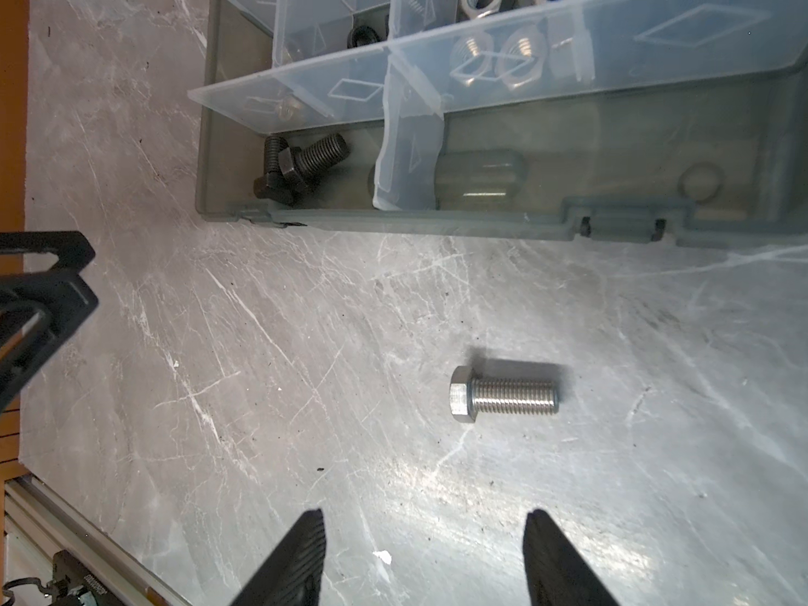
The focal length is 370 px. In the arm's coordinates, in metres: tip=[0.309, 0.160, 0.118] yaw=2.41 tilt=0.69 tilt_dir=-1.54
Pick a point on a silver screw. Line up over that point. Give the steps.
Silver screw: at (496, 395)
Where the gripper would land: (523, 427)
Gap right in the image ≈ -0.008 m
Gap up in the image ≈ 0.017 m
Image right, in the arm's axes = (cos(yaw), sin(yaw)) = (cos(2.41), sin(2.41)) = (-0.744, 0.668)
Image up, in the arm's axes = (-sin(yaw), cos(yaw)) = (-0.668, -0.744)
Move = gap right × image right + gap up × image up = -0.008 × (-0.744, 0.668) + 0.017 × (-0.668, -0.744) = (-0.005, -0.018) m
Target = tip + move = (0.309, 0.160) + (-0.005, -0.018) = (0.304, 0.142) m
Length of the move = √((-0.005)² + (-0.018)²) = 0.019 m
Already lined up (within 0.02 m)? 0.019 < 0.02, so yes
